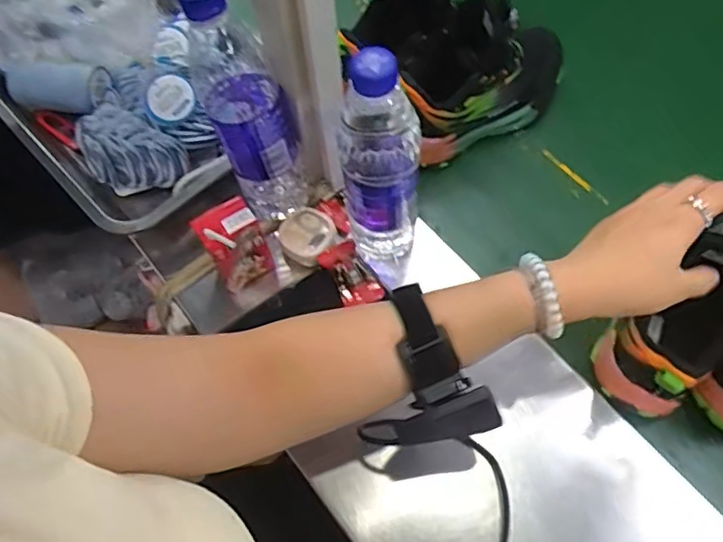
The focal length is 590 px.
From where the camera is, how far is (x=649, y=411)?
0.485m

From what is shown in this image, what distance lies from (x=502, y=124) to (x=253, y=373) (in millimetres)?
416

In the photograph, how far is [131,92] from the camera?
0.550m

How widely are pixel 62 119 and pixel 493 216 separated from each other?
44.4cm

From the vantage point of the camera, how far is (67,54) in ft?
1.906

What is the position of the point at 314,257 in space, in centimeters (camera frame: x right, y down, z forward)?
(-4.3, -1.2, 53.4)

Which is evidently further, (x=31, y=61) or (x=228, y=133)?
(x=31, y=61)

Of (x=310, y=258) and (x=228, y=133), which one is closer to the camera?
(x=228, y=133)

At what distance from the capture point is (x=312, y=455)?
18.84 inches

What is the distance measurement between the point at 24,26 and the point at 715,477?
736mm

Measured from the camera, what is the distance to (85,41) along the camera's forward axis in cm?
57.6

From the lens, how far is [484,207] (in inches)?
24.03

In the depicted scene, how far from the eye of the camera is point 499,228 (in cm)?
60.7

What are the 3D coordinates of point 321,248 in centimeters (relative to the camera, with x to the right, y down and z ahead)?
(-3.6, -2.0, 53.4)

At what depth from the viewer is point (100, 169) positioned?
0.550m

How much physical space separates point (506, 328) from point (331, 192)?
0.853ft

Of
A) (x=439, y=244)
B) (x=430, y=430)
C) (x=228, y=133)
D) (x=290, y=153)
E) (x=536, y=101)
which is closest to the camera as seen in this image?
(x=430, y=430)

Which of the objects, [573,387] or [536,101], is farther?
[536,101]

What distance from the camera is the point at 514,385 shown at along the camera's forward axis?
0.509 meters

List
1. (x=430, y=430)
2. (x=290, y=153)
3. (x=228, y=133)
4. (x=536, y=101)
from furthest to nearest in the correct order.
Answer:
1. (x=536, y=101)
2. (x=290, y=153)
3. (x=228, y=133)
4. (x=430, y=430)

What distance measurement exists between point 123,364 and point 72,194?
273 millimetres

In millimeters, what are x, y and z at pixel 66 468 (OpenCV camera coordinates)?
(-116, 77, 230)

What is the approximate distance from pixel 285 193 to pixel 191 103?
0.119 m
